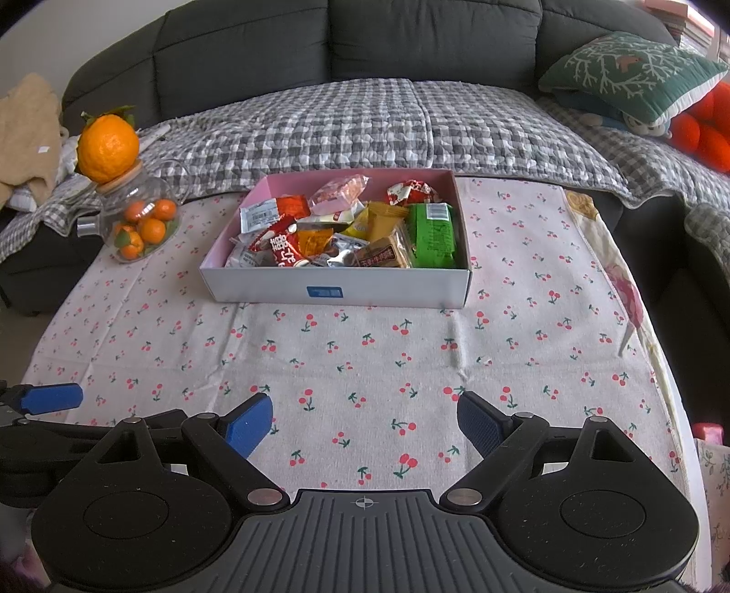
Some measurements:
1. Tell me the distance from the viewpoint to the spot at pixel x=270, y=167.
0.447 metres
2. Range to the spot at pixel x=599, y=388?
0.225 metres
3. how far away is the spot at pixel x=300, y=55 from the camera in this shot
0.713 metres
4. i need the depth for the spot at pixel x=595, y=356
0.244 metres
